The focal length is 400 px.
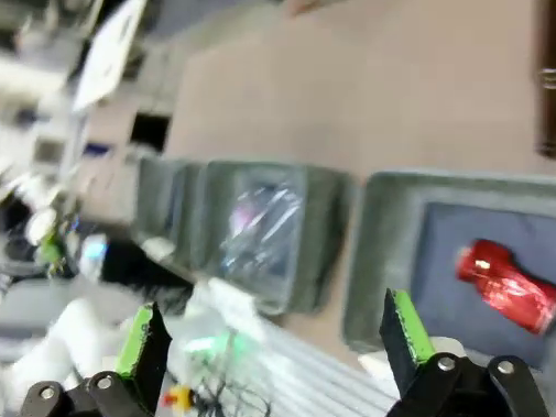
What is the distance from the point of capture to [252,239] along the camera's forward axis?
76.4cm

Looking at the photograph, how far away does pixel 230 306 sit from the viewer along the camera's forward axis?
0.684 meters

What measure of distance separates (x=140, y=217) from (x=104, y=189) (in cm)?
140.6

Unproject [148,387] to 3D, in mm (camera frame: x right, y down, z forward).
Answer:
(-39, 54, 109)

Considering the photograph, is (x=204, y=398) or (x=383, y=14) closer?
(x=383, y=14)

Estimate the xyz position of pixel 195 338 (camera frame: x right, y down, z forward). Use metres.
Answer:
(-0.217, 0.344, 1.007)

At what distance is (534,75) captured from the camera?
395 mm

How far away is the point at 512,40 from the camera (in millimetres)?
419

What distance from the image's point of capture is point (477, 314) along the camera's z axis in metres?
0.415

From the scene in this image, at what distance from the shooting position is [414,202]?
0.491m

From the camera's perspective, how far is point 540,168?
0.385m

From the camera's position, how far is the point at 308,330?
24.60 inches

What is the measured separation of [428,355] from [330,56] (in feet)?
2.146

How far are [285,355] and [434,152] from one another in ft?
1.809

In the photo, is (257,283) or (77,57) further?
(77,57)

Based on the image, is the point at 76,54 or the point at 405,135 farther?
the point at 76,54

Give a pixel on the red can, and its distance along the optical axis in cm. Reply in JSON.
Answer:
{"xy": [505, 285], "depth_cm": 35.4}

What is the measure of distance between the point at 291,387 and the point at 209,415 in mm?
332
